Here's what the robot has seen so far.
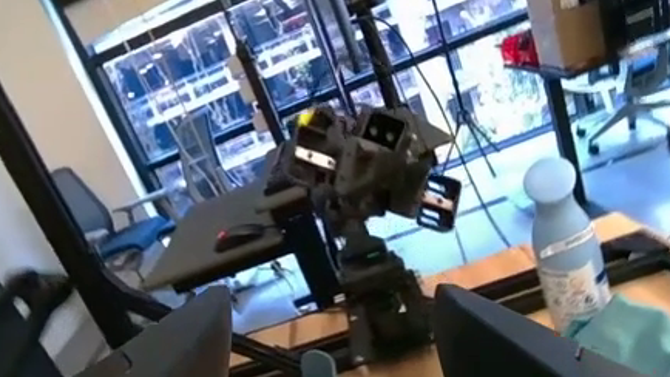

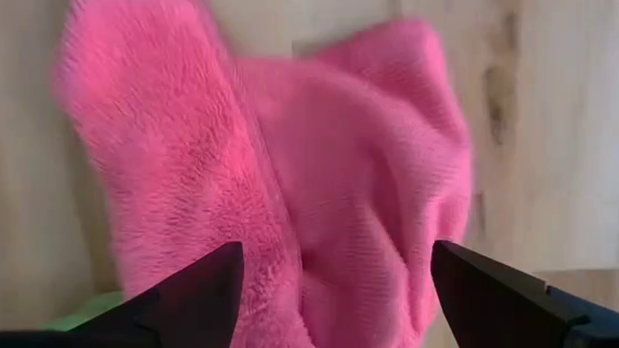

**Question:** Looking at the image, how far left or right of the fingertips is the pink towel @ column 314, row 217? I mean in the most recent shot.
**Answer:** Roughly 8mm to the left for the pink towel @ column 314, row 217.

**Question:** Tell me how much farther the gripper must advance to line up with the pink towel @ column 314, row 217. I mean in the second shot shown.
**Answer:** It's 32mm.

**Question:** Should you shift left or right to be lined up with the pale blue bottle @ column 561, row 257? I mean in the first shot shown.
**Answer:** Looks like right.

